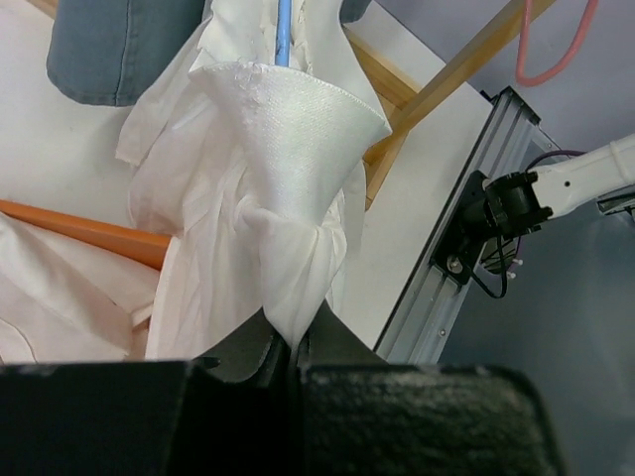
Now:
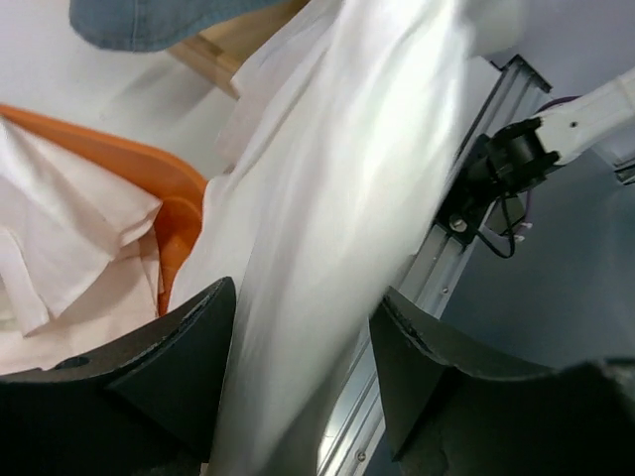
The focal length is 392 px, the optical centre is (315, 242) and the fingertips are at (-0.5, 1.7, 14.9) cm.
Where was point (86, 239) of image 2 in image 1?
[101, 339]
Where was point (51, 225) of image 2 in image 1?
[65, 329]
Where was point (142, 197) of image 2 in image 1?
[153, 278]
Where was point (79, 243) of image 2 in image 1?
[95, 344]
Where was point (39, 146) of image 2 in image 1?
[49, 242]
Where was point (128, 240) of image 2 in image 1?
[139, 319]
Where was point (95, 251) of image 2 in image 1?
[110, 348]
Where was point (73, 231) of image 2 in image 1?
[89, 333]
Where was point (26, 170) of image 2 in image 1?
[39, 276]
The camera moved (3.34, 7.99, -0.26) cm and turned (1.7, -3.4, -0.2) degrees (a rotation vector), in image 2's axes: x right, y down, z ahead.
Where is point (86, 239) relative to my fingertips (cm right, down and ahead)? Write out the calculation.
Same point in image 1: (101, 339)
Lens distortion: small
Without the rotation = (101, 339) rotated by (-1.7, 3.4, 0.2) degrees = (128, 348)
Parallax in y = 348 − 239 = 109 px
Pixels from centre = 348 − 242 = 106 px
Depth = (focal length × move down − pixels from centre × move ahead) ÷ parallax = (392 × 7.99 − 106 × (-0.26)) ÷ 109 = (3132.08 − (-27.56)) ÷ 109 = 3159.64 ÷ 109 = 29.0 cm
Right of the camera ≈ -17.1 cm
Down from the camera ≈ -0.2 cm
Offset = (right, down, depth) − fingertips = (-17.1, -0.2, 29.0) − (-0.5, 1.7, 14.9) = (-16.6, -1.9, 14.1) cm
Between the fingers? no
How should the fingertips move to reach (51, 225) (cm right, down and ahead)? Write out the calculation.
Same point in image 1: (65, 329)
Lens distortion: small
Without the rotation = (65, 329) rotated by (-1.7, 3.4, 0.2) degrees = (95, 337)
Parallax in y = 337 − 225 = 112 px
Pixels from centre = 337 − 242 = 95 px
Depth = (focal length × move down − pixels from centre × move ahead) ÷ parallax = (392 × 7.99 − 95 × (-0.26)) ÷ 112 = (3132.08 − (-24.7)) ÷ 112 = 3156.78 ÷ 112 = 28.2 cm
Right of the camera ≈ -19.4 cm
Down from the camera ≈ -1.2 cm
Offset = (right, down, depth) − fingertips = (-19.4, -1.2, 28.2) − (-0.5, 1.7, 14.9) = (-18.9, -2.9, 13.3) cm
Between the fingers? no
